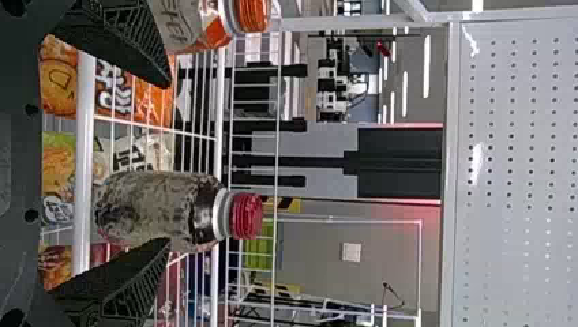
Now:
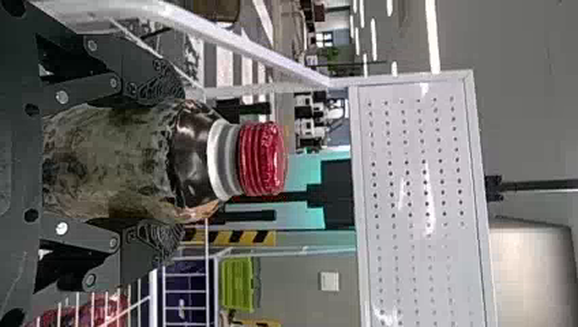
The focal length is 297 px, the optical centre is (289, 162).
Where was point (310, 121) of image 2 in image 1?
[332, 95]
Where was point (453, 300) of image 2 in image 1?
[550, 266]
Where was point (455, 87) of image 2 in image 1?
out of view
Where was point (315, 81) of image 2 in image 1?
[417, 11]
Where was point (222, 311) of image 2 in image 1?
[245, 272]
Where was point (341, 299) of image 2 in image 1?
[361, 270]
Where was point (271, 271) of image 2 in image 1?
[295, 237]
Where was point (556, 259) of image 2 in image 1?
out of view
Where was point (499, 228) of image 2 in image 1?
hidden
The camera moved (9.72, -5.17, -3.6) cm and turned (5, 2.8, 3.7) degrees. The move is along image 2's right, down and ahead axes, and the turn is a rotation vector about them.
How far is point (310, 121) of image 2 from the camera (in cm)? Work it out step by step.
Match in image 1: (332, 95)
Lens distortion: small
With the camera's turn undone = (332, 95) rotated by (-5, -2.8, -3.7) degrees = (313, 120)
Shift in x = 313 − 310 = 3 px, too small to triangulate
Depth ≈ 888.5 cm
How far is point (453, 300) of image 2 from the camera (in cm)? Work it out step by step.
Match in image 1: (550, 266)
Lens distortion: small
With the camera's turn undone = (550, 266) rotated by (-5, -2.8, -3.7) degrees = (540, 274)
Shift in x = 540 − 453 = 87 px
Pixels from centre = 540 − 289 = 251 px
Depth = (focal length × move right − pixels from centre × move ahead) ÷ shift = (297 × 9.72 − 251 × (-3.6)) ÷ 87 = (2886.84 − (-903.6)) ÷ 87 = 3790.44 ÷ 87 = 43.6 cm
